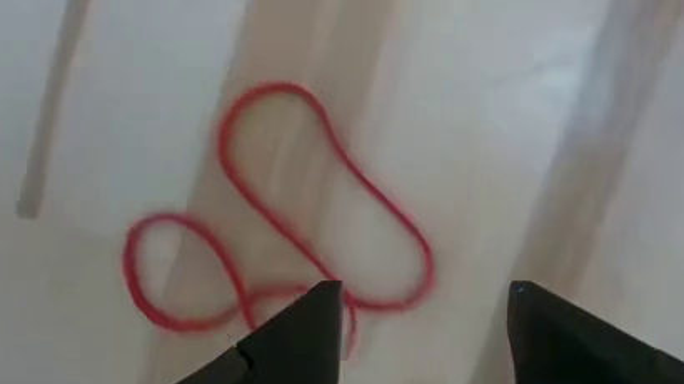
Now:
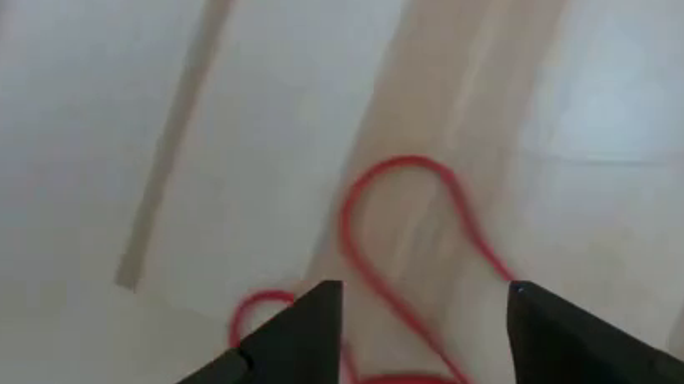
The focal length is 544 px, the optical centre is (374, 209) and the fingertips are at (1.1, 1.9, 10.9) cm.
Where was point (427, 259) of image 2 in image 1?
[301, 177]
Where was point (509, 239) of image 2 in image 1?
[373, 158]
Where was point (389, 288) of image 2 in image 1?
[268, 203]
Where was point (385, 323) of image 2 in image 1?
[265, 236]
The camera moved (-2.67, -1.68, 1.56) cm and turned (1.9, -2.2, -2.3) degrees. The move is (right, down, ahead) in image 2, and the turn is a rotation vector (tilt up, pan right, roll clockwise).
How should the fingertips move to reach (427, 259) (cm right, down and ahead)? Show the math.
Match in image 1: (301, 177)
Lens distortion: small
Corrected for the turn = (301, 177) rotated by (-1.9, 2.2, 2.3) degrees = (323, 193)
Shift in x = 323 - 427 = -104 px
Pixels from centre = 323 - 374 = -51 px
Depth = (focal length * move right - pixels from centre * move ahead) / shift = (544 * (-2.67) - (-51) * 1.56) / (-104) = (-1452.48 - (-79.56)) / (-104) = -1372.92 / (-104) = 13.2 cm
Right of the camera = (x - centre x) * depth / focal length = (427 - 374) * 13.2 / 544 = 1.3 cm
Down from the camera = (y - centre y) * depth / focal length = (259 - 209) * 13.2 / 544 = 1.2 cm
Offset = (right, down, depth) - fingertips = (1.3, 1.2, 13.2) - (1.1, 1.9, 10.9) = (0.2, -0.7, 2.3) cm
Between the fingers? no
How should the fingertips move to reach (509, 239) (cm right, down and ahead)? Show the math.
Match in image 1: (373, 158)
Lens distortion: small
Corrected for the turn = (373, 158) rotated by (-1.9, 2.2, 2.3) degrees = (396, 177)
Shift in x = 396 - 509 = -113 px
Pixels from centre = 396 - 374 = 22 px
Depth = (focal length * move right - pixels from centre * move ahead) / shift = (544 * (-2.67) - 22 * 1.56) / (-113) = (-1452.48 - 34.32) / (-113) = -1486.8 / (-113) = 13.2 cm
Right of the camera = (x - centre x) * depth / focal length = (509 - 374) * 13.2 / 544 = 3.3 cm
Down from the camera = (y - centre y) * depth / focal length = (239 - 209) * 13.2 / 544 = 0.7 cm
Offset = (right, down, depth) - fingertips = (3.3, 0.7, 13.2) - (1.1, 1.9, 10.9) = (2.2, -1.2, 2.3) cm
Between the fingers? no
